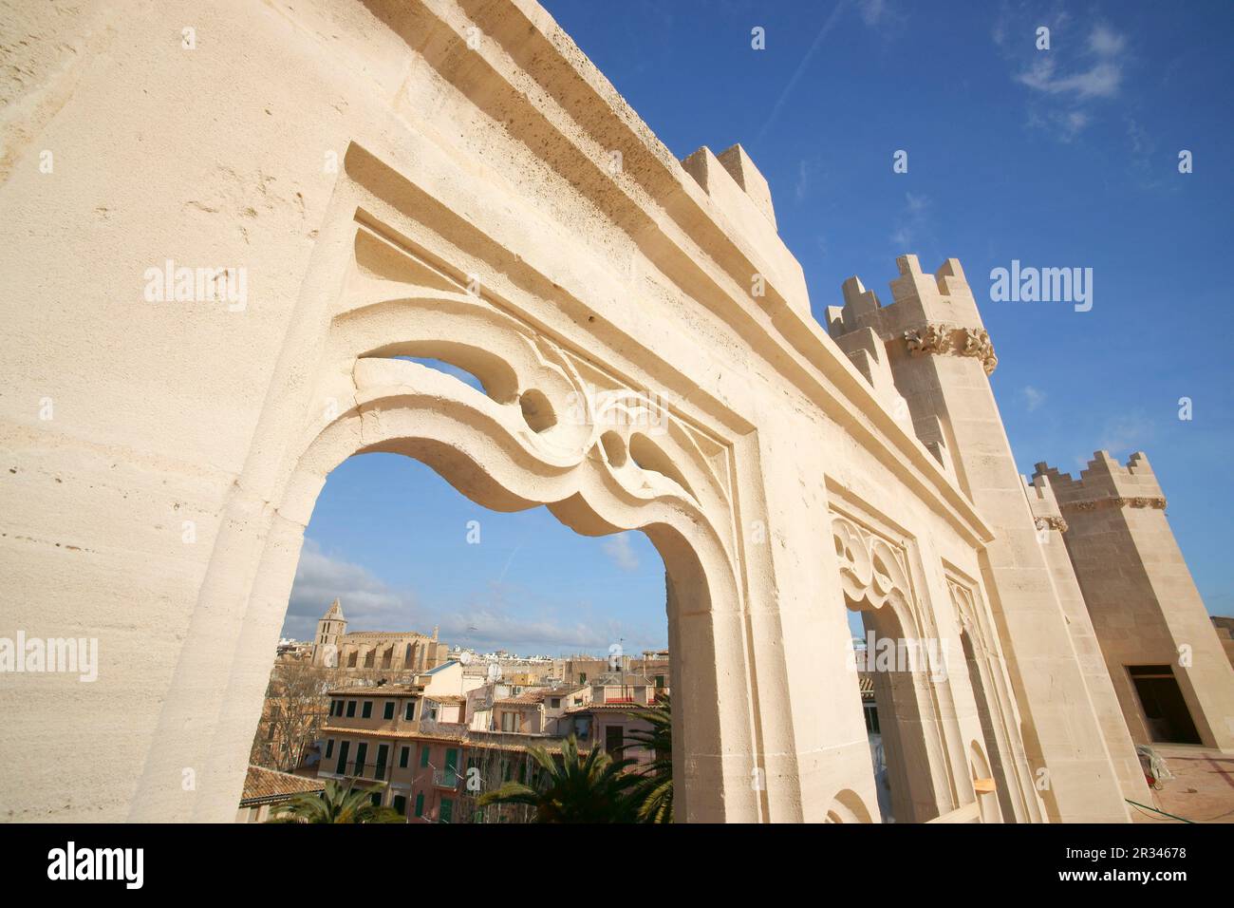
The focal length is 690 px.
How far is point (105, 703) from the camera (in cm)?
217.3
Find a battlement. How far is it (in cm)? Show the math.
Pixel: (749, 217)
Opposite edges: (704, 146), (809, 312)
Size in the image = √((809 − 704)² + (312 − 146)²) = 196 px
Physical size ≈ 126.2 cm
Distance from the camera = focal length × physical size / size in the image = 690 × 126.2 / 196 = 444.3 cm
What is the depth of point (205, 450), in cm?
233.5
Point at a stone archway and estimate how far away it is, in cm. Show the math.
Pixel: (493, 466)
Opposite edges: (235, 501), (729, 525)
Size in the image = √((729 − 235)² + (525 − 501)²) = 495 px
Physical size ≈ 214.6 cm
Distance from the camera = focal length × physical size / size in the image = 690 × 214.6 / 495 = 299.1 cm
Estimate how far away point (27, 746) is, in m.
2.112
